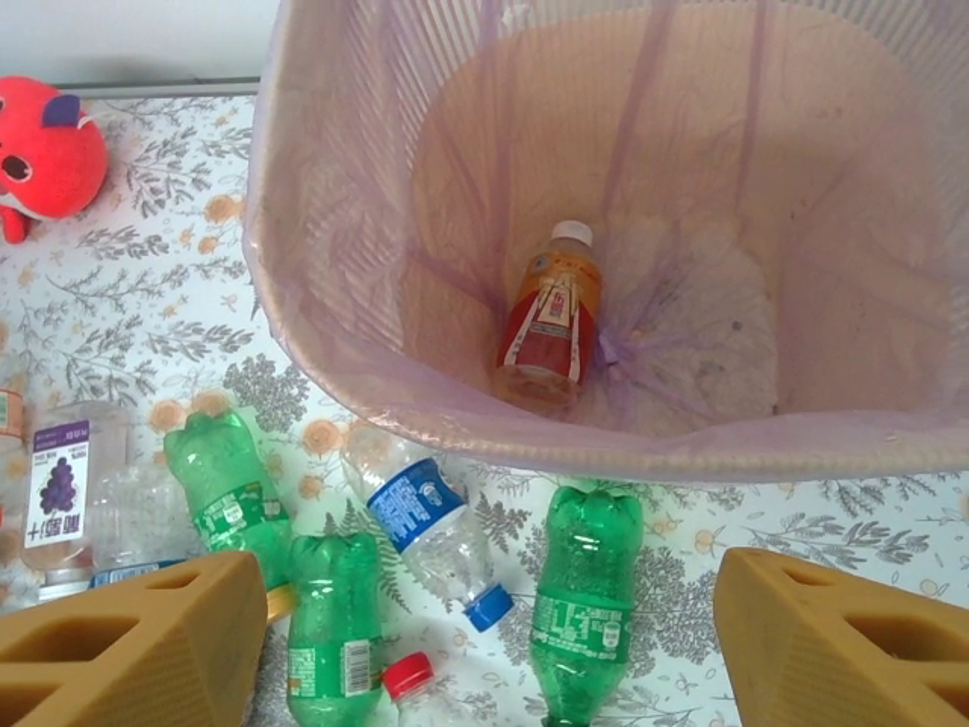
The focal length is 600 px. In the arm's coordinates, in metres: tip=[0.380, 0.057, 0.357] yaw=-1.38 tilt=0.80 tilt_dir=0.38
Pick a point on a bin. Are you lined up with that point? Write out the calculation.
Bin: pixel (454, 424)
Going straight down, the gripper lands at: (579, 564)
Gap right in the picture ≈ -0.016 m
Gap up in the picture ≈ 0.035 m
Picture right, in the arm's axes = (cos(yaw), sin(yaw)) = (cos(-1.38), sin(-1.38)) = (0.190, -0.982)
Picture up, in the arm's axes = (-sin(yaw), cos(yaw)) = (0.982, 0.190)
Move = gap right · picture right + gap up · picture up = -0.016 · (0.190, -0.982) + 0.035 · (0.982, 0.190) = (0.031, 0.022) m
New position = tip + move = (0.380, 0.057) + (0.031, 0.022) = (0.411, 0.079) m
Length of the move = √(0.031² + 0.022²) = 0.038 m
Lined up (within 0.02 m)? 0.038 ≥ 0.02, so no
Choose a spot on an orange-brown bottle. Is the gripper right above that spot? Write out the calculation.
Orange-brown bottle: pixel (548, 321)
Going straight down, the gripper lands at: (579, 564)
Gap right in the picture ≈ -0.010 m
Gap up in the picture ≈ 0.153 m
Picture right, in the arm's axes = (cos(yaw), sin(yaw)) = (cos(-1.38), sin(-1.38)) = (0.190, -0.982)
Picture up, in the arm's axes = (-sin(yaw), cos(yaw)) = (0.982, 0.190)
Move = gap right · picture right + gap up · picture up = -0.010 · (0.190, -0.982) + 0.153 · (0.982, 0.190) = (0.148, 0.039) m
New position = tip + move = (0.380, 0.057) + (0.148, 0.039) = (0.528, 0.096) m
Length of the move = √(0.148² + 0.039²) = 0.153 m
Lined up (within 0.02 m)? 0.153 ≥ 0.02, so no
